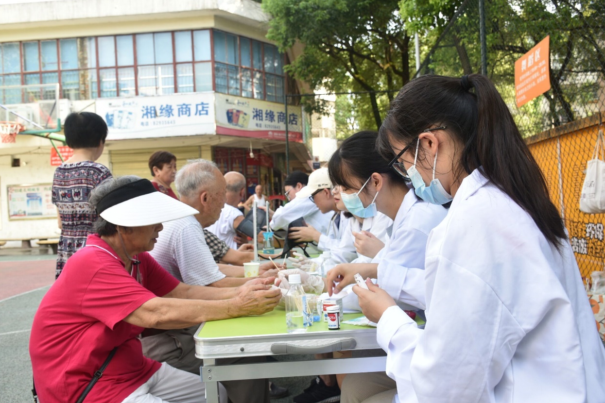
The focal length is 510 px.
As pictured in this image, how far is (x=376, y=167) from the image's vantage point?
2.59 m

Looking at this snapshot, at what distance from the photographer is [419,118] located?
142cm

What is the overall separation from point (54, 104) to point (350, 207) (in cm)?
1662

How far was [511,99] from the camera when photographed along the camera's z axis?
5002 mm

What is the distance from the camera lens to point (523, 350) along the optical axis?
3.73ft

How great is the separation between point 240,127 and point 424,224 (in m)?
15.2

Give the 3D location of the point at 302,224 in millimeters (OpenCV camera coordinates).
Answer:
(-5, 261, 5805)

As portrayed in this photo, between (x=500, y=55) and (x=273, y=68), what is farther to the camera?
(x=273, y=68)

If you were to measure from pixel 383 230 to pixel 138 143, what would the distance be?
50.6 feet

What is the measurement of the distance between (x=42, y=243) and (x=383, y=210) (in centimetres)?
1662

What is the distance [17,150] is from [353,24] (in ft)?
40.8

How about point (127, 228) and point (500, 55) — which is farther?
point (500, 55)

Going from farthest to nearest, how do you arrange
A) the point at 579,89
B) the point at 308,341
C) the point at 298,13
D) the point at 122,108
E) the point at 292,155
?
the point at 292,155
the point at 122,108
the point at 298,13
the point at 579,89
the point at 308,341

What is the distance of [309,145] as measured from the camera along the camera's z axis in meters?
22.7

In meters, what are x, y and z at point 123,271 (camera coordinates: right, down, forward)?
(-0.71, 0.28, 2.02)

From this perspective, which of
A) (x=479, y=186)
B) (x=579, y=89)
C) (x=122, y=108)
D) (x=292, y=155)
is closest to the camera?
(x=479, y=186)

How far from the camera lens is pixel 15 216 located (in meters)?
18.1

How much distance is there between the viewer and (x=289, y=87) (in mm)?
20647

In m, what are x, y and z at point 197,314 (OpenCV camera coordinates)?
(-0.45, 0.48, 2.17)

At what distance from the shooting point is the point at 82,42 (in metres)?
17.3

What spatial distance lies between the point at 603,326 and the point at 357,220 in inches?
81.2

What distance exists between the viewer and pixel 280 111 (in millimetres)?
18369
